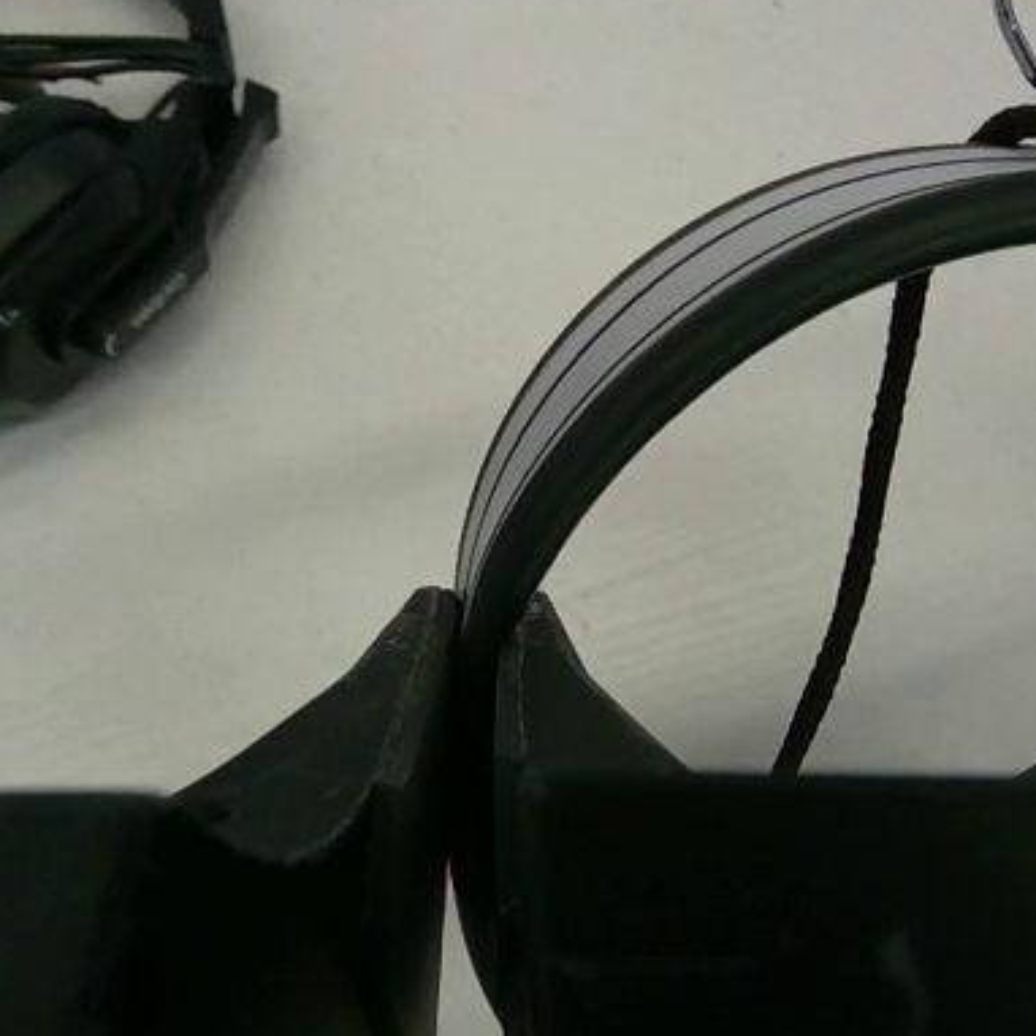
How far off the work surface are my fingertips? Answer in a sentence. The fingertips are 15.5 cm off the work surface.
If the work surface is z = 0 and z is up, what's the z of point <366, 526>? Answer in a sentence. Measured up from the work surface, point <366, 526> is at 0.0 cm.
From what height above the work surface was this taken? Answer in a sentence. The camera is 30.0 cm above the work surface.
